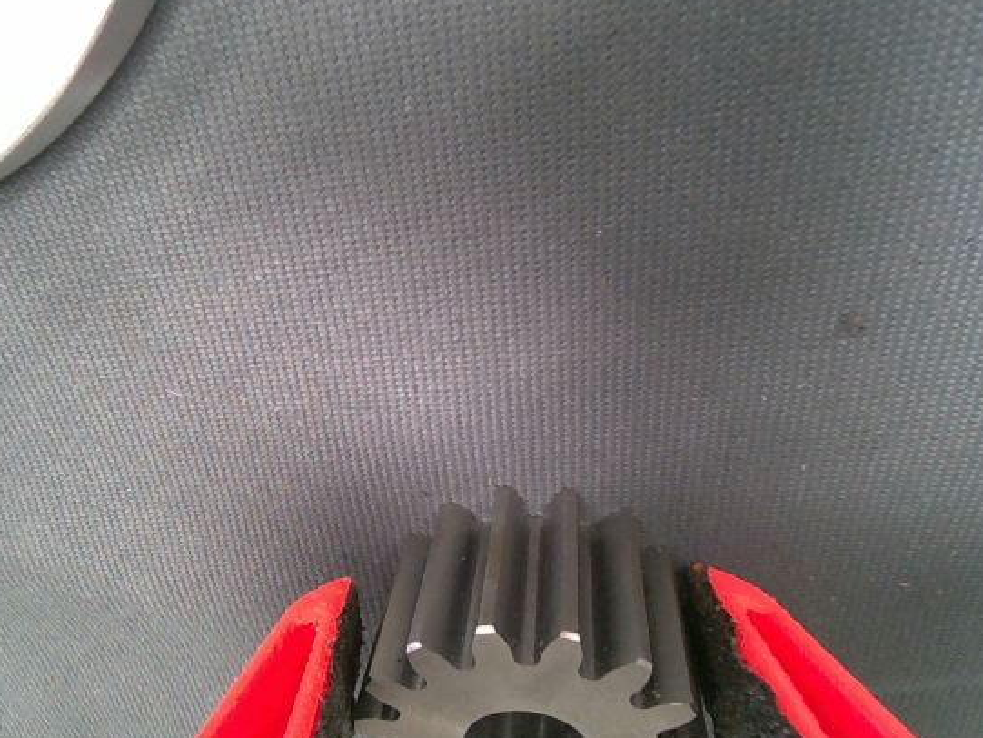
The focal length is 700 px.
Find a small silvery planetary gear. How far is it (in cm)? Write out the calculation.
Pixel: (531, 700)
Endpoints: (379, 628), (696, 700)
Size in the image = √((696 − 379)² + (700 − 628)²) = 325 px
Real size ≈ 3.7 cm
Depth = focal length × real size / size in the image = 700 × 3.7 / 325 = 8.0 cm
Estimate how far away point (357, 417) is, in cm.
9.0
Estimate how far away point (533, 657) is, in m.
0.07
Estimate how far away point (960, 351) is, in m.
0.07
